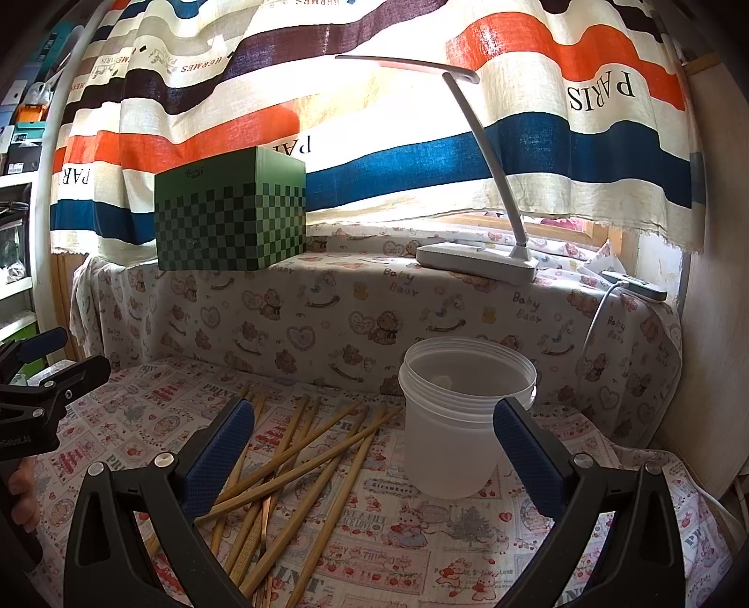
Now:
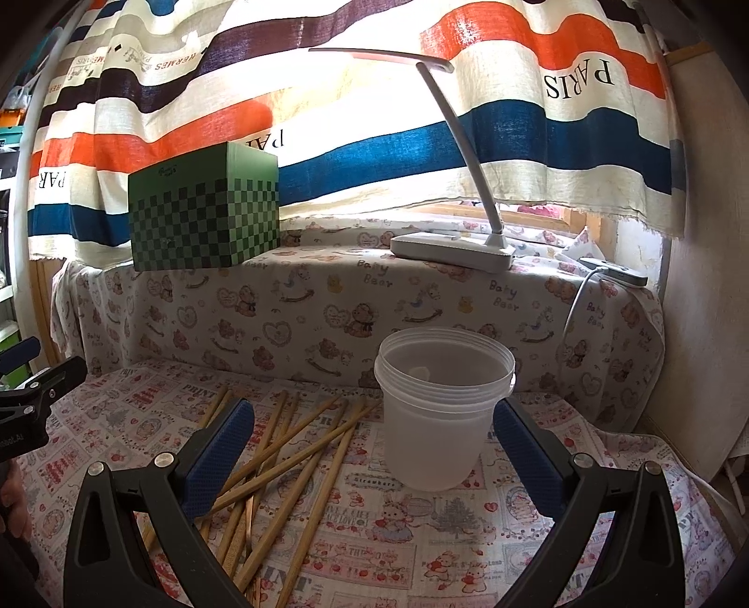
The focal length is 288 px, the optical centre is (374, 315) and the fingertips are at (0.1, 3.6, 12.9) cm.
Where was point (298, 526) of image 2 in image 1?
[314, 527]
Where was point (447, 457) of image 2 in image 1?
[465, 466]
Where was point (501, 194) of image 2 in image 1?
[526, 207]
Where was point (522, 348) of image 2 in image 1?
[543, 360]
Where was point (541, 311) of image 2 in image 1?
[563, 324]
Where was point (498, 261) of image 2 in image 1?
[522, 273]
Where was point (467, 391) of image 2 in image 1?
[488, 401]
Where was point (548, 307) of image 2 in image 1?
[570, 319]
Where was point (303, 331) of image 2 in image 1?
[327, 337]
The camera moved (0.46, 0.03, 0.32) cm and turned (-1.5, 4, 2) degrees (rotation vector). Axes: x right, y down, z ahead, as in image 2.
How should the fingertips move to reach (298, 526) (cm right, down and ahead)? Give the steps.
Same point in image 1: (314, 527)
Lens distortion: too large to triangulate
Depth by eye ≈ 15.3 cm
Right of the camera ≈ -5.2 cm
Down from the camera ≈ 14.4 cm
From the fingertips = (right, down, depth) - fingertips = (-5.2, 14.4, 15.3) - (0.1, 3.6, 12.9) = (-5.3, 10.8, 2.4) cm
Between the fingers? no
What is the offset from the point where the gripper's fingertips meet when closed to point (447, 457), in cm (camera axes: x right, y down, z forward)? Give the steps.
Same point in image 1: (465, 466)
Lens distortion: too large to triangulate
Depth by eye ≈ 17.4 cm
Right of the camera ≈ 4.9 cm
Down from the camera ≈ 9.7 cm
From the fingertips = (right, down, depth) - fingertips = (4.9, 9.7, 17.4) - (0.1, 3.6, 12.9) = (4.8, 6.1, 4.5) cm
Between the fingers? no
